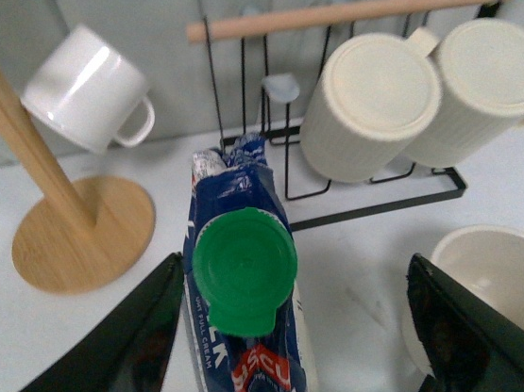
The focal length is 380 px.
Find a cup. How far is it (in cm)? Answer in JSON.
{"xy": [87, 89], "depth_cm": 24.6}
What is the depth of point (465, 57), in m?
0.248
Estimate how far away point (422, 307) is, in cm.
9.1
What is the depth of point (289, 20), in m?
0.267
